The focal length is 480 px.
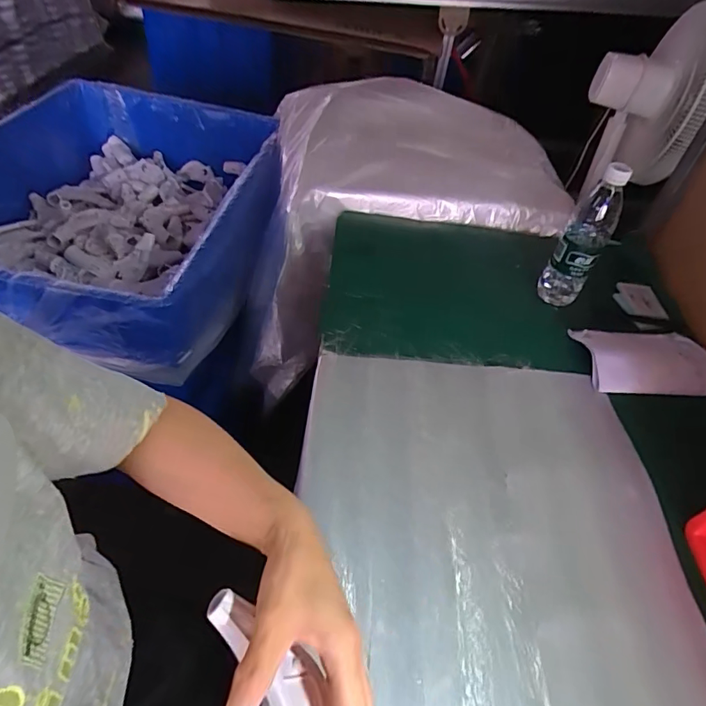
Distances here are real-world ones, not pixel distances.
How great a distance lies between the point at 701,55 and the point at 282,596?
1173 mm

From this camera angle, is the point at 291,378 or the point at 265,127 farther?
the point at 265,127

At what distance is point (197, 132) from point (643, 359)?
1.114m

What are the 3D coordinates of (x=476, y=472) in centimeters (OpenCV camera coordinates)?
(14.4, 14.0, 55.8)

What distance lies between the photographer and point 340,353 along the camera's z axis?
26.69 inches

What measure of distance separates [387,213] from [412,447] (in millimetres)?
523

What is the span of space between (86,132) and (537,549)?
1385 mm

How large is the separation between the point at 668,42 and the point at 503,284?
0.702 m

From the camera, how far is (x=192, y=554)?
476 mm

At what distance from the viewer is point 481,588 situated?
47.9 centimetres

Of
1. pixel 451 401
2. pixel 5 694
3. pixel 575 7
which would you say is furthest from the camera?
pixel 575 7

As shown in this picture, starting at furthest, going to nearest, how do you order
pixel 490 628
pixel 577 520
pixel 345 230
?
1. pixel 345 230
2. pixel 577 520
3. pixel 490 628

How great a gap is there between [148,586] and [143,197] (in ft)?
3.222

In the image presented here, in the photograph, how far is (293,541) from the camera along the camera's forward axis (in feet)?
1.034

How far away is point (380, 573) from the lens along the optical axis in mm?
481

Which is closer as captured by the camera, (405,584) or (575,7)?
(405,584)

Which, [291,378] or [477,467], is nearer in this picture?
[477,467]

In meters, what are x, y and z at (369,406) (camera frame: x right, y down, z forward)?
(0.022, 0.069, 0.615)

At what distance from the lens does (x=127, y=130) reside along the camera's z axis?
4.004ft

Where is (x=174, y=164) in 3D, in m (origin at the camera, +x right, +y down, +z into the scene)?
(-0.465, -0.493, 1.251)

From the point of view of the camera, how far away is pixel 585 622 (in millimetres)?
465

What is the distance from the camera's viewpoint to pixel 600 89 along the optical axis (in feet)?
3.375

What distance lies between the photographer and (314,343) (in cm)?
102.4
